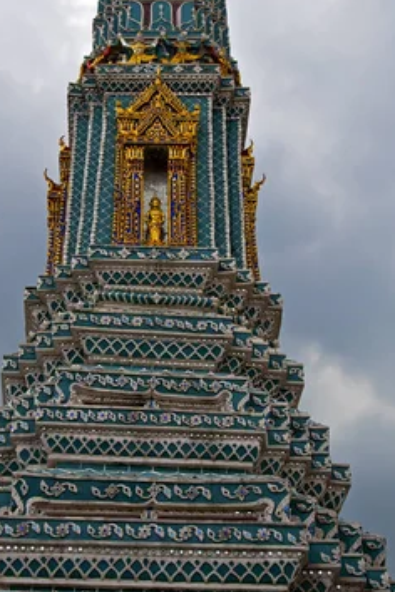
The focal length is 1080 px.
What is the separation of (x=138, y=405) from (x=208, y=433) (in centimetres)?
124

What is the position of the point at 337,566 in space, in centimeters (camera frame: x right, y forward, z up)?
(148, 1156, -287)

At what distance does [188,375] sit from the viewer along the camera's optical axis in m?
13.9

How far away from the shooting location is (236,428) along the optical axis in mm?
12870

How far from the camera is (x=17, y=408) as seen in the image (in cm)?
1363

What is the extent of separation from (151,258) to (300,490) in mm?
4532

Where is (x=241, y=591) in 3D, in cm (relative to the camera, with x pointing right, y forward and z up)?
(44, 1071, -292)

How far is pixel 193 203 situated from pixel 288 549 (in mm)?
8274

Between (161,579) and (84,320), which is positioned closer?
(161,579)

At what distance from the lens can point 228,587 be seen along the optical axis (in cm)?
1071

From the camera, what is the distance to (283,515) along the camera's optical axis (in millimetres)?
11553

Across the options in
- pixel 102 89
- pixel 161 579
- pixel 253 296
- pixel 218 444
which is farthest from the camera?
pixel 102 89

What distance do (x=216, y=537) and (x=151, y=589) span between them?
90cm

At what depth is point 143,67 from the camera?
20.0 m

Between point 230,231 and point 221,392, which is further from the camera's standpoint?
point 230,231

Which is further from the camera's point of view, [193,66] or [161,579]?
[193,66]

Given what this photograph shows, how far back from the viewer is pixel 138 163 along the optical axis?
61.4 ft

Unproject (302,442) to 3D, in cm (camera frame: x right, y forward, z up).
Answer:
(135, 1402, -189)

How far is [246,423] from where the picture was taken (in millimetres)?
13016

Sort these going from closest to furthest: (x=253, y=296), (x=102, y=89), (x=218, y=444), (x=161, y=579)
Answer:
(x=161, y=579) → (x=218, y=444) → (x=253, y=296) → (x=102, y=89)

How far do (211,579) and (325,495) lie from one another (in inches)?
152

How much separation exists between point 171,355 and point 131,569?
4.38m

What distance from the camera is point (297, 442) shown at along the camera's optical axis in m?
14.0
